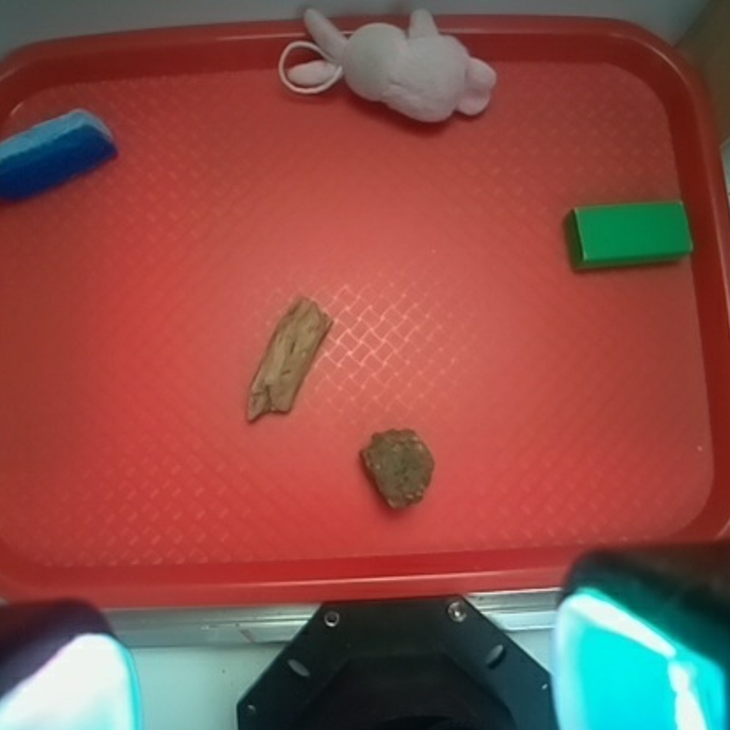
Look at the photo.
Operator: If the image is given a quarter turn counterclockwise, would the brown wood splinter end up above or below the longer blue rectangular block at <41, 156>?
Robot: above
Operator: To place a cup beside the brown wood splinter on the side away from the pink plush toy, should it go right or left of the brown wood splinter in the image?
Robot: left
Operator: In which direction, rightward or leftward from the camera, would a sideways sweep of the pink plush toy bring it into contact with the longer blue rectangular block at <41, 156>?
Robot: leftward
